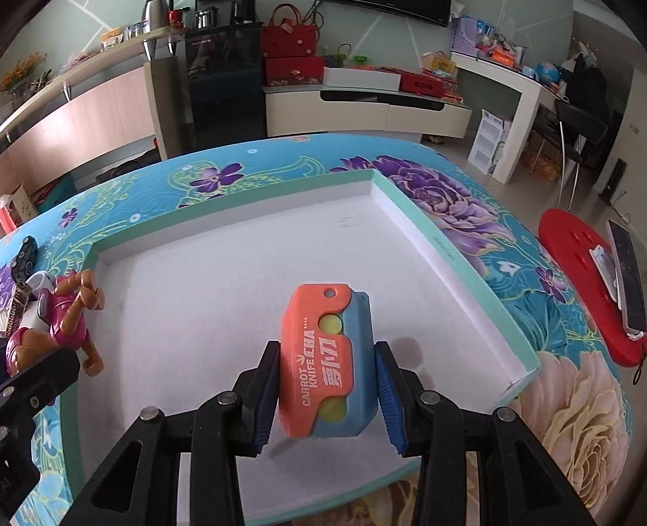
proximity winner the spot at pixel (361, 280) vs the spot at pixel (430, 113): the spot at pixel (361, 280)
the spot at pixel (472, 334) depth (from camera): 0.163 m
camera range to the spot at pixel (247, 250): 0.213 m
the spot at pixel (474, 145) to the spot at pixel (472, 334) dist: 1.725 m
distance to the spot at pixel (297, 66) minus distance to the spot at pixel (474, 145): -0.302 m
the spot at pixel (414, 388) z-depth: 0.079 m
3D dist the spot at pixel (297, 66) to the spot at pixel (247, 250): 1.348 m
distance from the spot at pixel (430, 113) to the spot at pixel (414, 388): 1.683 m
